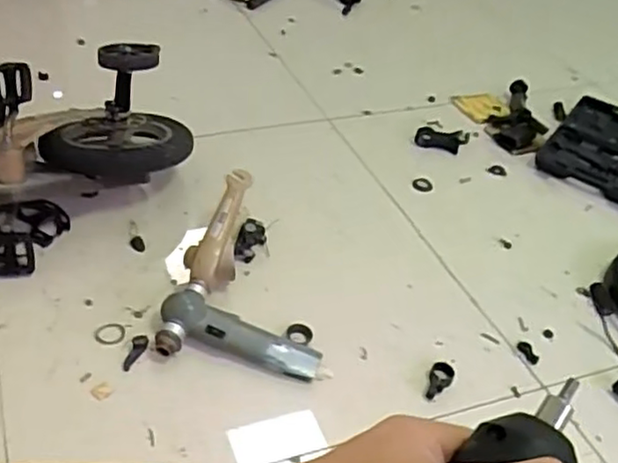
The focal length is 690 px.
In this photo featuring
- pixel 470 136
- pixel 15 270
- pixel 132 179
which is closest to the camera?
pixel 15 270

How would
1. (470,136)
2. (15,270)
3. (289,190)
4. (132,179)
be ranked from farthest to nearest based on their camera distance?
1. (470,136)
2. (289,190)
3. (132,179)
4. (15,270)

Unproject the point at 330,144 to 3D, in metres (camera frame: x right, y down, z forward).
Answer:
(0.048, -0.201, 1.592)

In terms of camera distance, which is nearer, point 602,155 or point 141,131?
point 141,131

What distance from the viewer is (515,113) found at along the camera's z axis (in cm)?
175.3

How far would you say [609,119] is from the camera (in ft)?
5.726

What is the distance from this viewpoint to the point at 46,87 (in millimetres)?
1619

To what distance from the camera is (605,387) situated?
1128 millimetres

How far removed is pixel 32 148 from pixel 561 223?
1.063m

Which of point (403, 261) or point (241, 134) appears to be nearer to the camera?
point (403, 261)

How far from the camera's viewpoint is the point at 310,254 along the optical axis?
1.289 meters

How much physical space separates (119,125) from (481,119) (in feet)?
3.057

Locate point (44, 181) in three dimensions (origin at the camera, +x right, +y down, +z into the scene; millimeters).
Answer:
(-459, -87, 1147)

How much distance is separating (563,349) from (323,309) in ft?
1.315

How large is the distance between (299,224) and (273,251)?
92 millimetres

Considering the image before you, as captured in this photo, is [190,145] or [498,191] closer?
[190,145]

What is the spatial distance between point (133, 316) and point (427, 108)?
0.976 m

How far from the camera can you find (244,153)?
1.528 metres

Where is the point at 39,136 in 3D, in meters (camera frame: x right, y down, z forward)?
(-0.498, -0.175, 1.219)

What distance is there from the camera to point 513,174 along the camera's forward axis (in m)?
1.581

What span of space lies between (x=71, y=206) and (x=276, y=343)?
525 mm

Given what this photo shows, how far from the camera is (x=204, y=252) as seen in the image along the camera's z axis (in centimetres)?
113.1

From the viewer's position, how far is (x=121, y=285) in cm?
120.0
